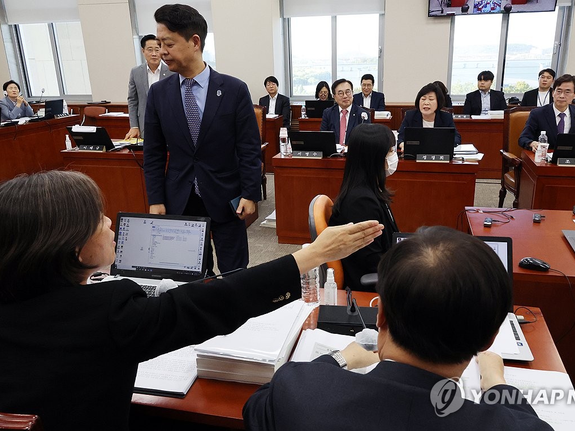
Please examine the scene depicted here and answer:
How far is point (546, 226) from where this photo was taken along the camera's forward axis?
89.9 inches

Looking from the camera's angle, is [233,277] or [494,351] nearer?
[233,277]

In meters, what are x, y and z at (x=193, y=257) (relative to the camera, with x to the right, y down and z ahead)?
(-0.36, 0.16, 1.73)

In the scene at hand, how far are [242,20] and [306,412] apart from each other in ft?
25.2

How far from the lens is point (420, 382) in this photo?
0.73 m

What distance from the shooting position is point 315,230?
1894mm

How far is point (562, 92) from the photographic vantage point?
13.2ft

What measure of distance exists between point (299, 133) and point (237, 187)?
4.84ft

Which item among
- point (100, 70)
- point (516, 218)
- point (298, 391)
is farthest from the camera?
point (100, 70)

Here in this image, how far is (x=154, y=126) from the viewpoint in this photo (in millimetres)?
2396

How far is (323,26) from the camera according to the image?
7960mm

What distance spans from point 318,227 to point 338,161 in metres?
1.94

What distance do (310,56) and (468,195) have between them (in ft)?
18.2

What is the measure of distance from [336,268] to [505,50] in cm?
694

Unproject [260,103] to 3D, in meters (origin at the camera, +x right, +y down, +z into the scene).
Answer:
(-0.44, -1.81, 7.17)

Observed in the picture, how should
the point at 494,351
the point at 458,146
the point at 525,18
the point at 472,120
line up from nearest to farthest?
the point at 494,351 → the point at 458,146 → the point at 472,120 → the point at 525,18

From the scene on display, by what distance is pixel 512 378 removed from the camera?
120 centimetres

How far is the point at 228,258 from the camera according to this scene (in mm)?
2461

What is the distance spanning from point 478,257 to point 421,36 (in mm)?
7376

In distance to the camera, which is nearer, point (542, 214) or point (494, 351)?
point (494, 351)

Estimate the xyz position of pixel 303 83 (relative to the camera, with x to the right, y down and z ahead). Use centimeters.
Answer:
(31, -251, 841)

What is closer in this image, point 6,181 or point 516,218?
point 6,181

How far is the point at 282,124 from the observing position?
669 centimetres
